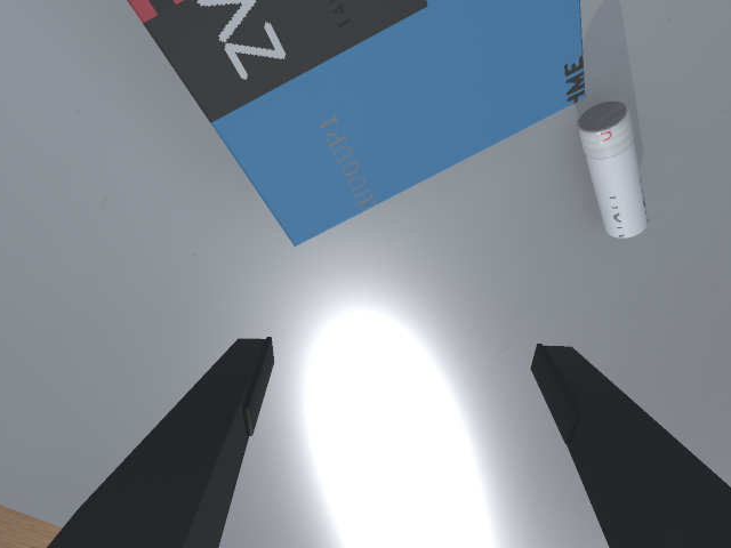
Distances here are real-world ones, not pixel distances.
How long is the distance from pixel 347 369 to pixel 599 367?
187 mm

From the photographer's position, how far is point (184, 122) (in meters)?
0.14

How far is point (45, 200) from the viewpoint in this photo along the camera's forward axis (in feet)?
0.48

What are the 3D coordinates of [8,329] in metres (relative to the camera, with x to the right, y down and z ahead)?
(-0.140, 0.022, 0.171)

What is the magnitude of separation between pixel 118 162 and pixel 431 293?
0.478ft

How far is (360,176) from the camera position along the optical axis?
5.03 inches

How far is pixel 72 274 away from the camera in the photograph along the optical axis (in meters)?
0.16

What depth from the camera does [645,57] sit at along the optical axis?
0.561 ft

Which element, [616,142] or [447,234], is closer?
[616,142]

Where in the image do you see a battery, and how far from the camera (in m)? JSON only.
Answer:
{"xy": [613, 167], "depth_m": 0.178}

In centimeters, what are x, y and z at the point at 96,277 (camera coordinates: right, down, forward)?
(-10.3, 0.2, 16.8)

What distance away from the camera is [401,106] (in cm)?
11.8

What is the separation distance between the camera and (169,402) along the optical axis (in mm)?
219

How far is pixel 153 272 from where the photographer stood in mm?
173

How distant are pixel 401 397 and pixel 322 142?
7.48 inches

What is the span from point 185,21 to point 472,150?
0.08 metres
